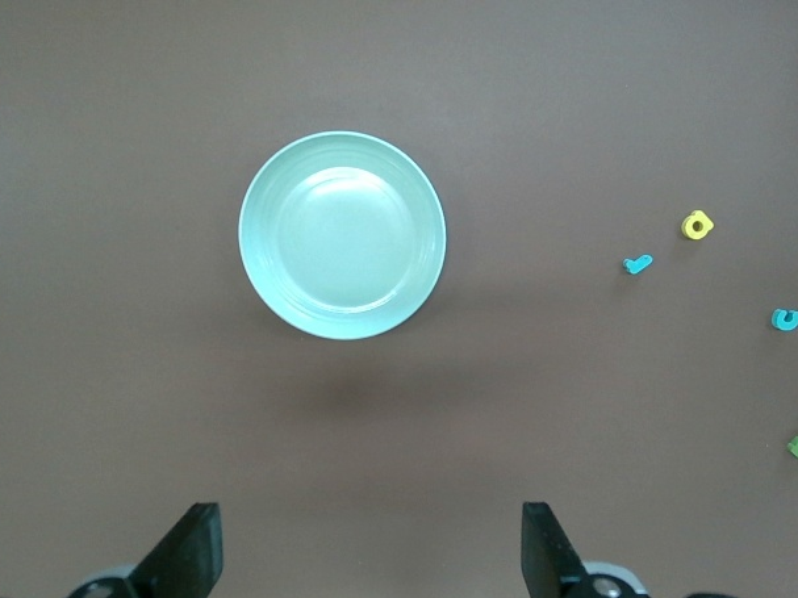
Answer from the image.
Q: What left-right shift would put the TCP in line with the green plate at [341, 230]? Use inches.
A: 2.1 in left
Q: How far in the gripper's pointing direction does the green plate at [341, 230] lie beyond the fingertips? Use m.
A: 0.350 m
